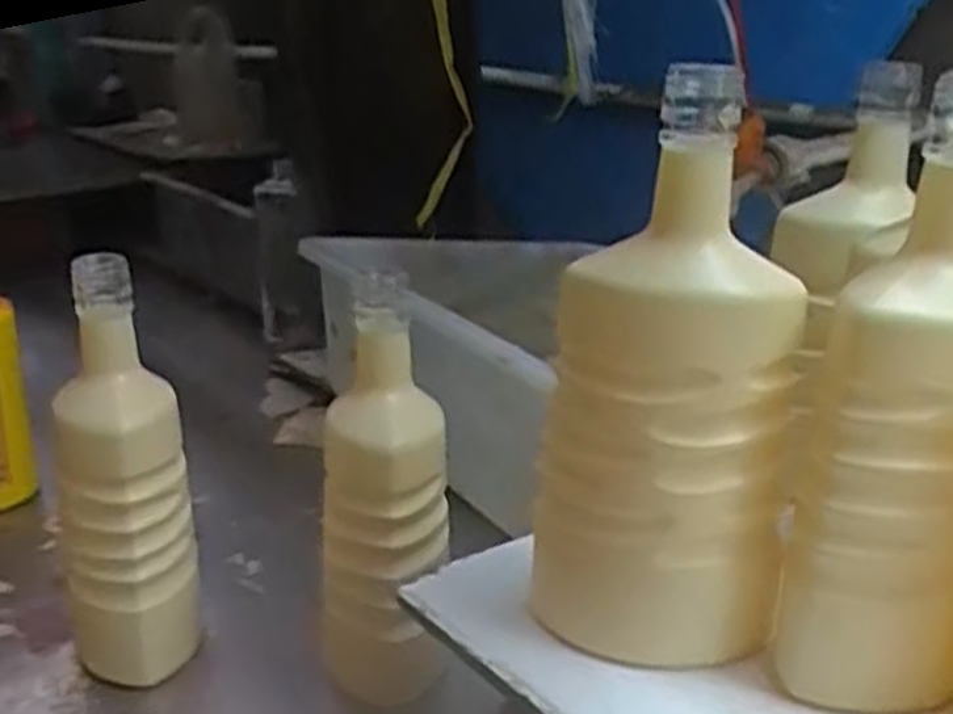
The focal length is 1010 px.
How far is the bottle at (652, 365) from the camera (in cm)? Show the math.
Edge pixels: (705, 64), (641, 667)
Physical size: about 25.9 cm
Size in pixels = sqrt((705 - 641)^2 + (667 - 64)^2) = 606 px
Distance from the camera = focal length * physical size / size in pixels = 1010 * 25.9 / 606 = 43.2 cm
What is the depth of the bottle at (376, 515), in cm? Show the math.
Edge pixels: (389, 275), (381, 705)
Physical size: about 24.8 cm
Size in pixels = sqrt((389 - 381)^2 + (705 - 275)^2) = 430 px
Distance from the camera = focal length * physical size / size in pixels = 1010 * 24.8 / 430 = 58.3 cm
